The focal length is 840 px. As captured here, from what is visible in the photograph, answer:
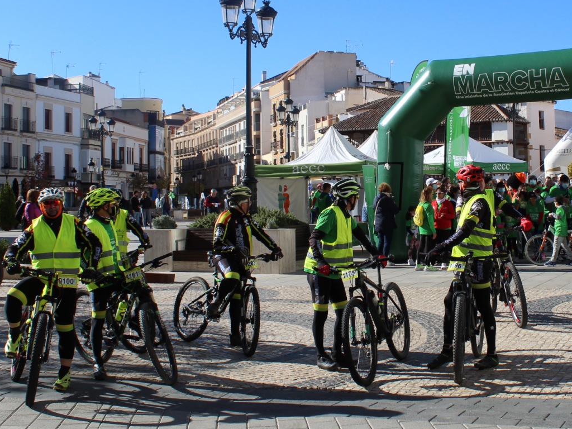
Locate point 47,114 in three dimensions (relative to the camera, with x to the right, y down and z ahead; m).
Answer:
(-17.37, -7.41, 64.21)

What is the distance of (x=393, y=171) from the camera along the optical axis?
16.9m

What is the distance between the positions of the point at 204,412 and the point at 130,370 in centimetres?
189

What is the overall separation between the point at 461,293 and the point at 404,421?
4.62 feet

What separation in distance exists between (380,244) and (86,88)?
6489cm

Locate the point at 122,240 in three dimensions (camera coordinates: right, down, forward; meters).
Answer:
(-1.61, 0.25, 8.67)

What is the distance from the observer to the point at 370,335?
667cm

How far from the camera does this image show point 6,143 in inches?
2361

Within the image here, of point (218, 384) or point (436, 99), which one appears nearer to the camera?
point (218, 384)

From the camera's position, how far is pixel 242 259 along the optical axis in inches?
324

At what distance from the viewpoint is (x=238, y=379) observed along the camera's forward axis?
7207 millimetres

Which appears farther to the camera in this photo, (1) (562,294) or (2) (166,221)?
(2) (166,221)

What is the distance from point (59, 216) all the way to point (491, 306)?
3.67 meters

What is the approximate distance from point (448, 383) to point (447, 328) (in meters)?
0.56

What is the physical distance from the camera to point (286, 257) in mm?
15523

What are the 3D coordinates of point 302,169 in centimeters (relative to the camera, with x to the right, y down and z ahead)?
(45, -119, 2238)

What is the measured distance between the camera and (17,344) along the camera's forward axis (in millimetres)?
7207

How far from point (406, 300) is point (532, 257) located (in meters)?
5.92

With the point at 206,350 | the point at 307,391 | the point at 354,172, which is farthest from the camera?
the point at 354,172

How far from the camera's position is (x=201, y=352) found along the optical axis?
840 cm

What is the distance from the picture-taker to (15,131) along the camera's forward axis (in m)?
60.4

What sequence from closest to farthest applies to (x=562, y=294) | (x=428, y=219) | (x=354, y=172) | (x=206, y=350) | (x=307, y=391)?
(x=307, y=391)
(x=206, y=350)
(x=562, y=294)
(x=428, y=219)
(x=354, y=172)

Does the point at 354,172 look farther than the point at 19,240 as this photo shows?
Yes
